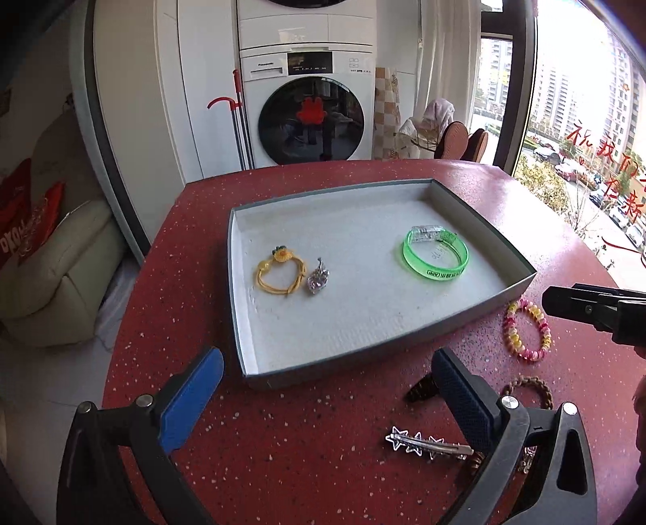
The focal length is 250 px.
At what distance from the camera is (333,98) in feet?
3.036

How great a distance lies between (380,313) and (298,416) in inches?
4.33

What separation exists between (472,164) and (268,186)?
19.15 inches

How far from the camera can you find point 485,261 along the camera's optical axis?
0.835 feet

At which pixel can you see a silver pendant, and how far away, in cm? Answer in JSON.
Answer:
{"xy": [317, 279], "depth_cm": 23.6}

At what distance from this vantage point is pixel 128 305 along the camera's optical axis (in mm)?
226

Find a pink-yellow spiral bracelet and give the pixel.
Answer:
(527, 330)

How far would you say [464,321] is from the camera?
0.192 m

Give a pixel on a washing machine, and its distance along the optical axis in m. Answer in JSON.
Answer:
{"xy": [311, 117], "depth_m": 0.976}

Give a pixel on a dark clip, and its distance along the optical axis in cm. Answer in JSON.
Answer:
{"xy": [420, 390], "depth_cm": 15.6}

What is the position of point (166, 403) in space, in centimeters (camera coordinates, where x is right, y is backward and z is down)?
(-5.3, -6.2, 4.2)

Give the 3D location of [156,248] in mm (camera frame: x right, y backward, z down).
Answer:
(-242, -295, -40)

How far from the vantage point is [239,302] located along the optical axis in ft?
0.658

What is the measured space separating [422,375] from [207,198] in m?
0.414

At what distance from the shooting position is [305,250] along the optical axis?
0.888 feet

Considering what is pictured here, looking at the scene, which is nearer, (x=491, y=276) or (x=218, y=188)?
(x=491, y=276)

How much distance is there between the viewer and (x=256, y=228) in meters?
0.300

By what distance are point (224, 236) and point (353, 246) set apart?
0.554 feet

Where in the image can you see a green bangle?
(436, 253)

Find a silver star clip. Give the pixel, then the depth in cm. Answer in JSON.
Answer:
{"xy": [428, 442], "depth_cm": 13.1}

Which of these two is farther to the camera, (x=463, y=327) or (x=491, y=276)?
(x=491, y=276)

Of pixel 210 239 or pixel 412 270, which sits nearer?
pixel 412 270

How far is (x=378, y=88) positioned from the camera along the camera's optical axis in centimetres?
97.8
